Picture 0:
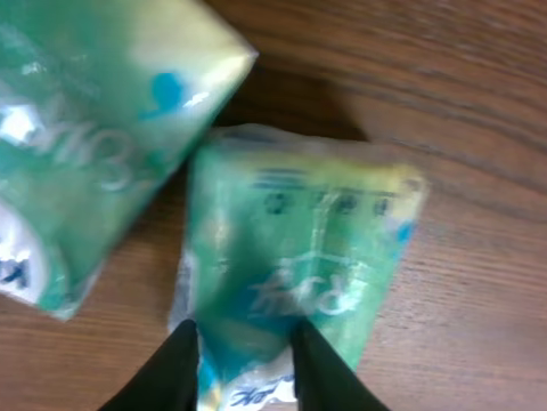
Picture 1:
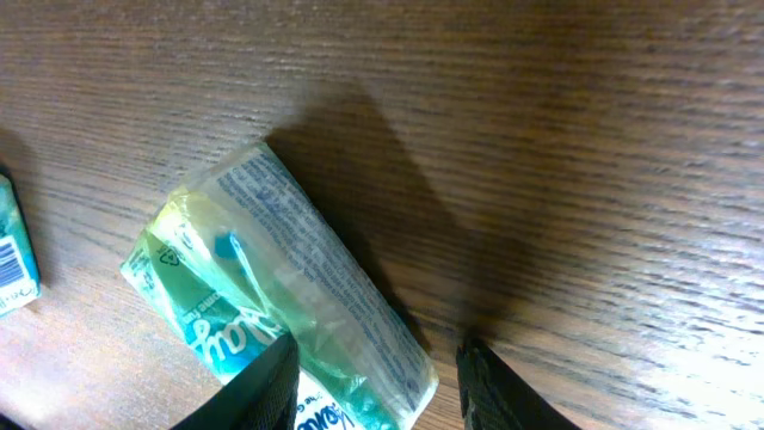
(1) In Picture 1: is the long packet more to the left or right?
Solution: left
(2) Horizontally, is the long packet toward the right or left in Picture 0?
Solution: left
